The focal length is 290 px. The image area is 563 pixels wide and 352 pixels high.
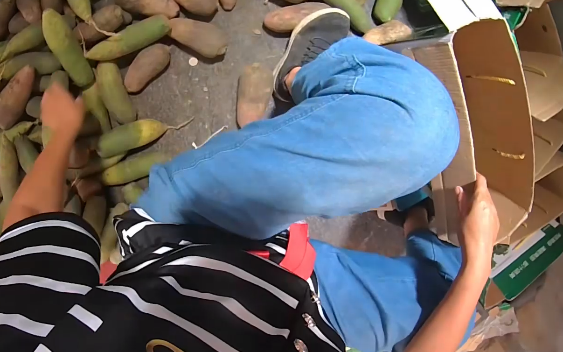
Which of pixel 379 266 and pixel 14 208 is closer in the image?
pixel 14 208

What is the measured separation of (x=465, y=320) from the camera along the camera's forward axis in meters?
0.297

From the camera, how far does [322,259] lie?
46.7cm

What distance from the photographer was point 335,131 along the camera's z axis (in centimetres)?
22.9

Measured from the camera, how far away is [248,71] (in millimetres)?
558

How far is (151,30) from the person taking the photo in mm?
487

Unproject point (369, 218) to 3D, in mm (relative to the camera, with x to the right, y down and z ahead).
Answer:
(254, 114, 788)

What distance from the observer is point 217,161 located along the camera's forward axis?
0.307m

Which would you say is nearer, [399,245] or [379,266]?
[379,266]

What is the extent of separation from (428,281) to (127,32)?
0.730 metres

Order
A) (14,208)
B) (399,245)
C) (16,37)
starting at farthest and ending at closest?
(399,245), (16,37), (14,208)

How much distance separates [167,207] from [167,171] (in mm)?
49

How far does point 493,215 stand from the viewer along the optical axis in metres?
0.320

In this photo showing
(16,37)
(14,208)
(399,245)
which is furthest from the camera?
(399,245)

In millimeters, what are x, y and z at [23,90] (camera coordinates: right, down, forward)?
(-533, -209, 408)

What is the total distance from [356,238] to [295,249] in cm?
50.7

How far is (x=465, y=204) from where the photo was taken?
355 millimetres

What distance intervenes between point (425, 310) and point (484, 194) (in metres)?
0.187

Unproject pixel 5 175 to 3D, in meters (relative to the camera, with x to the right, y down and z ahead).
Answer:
(-0.594, -0.021, 0.409)

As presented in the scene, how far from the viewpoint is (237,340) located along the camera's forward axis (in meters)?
0.185

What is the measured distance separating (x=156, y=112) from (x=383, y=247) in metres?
0.724

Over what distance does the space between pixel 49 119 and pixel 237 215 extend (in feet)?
1.320
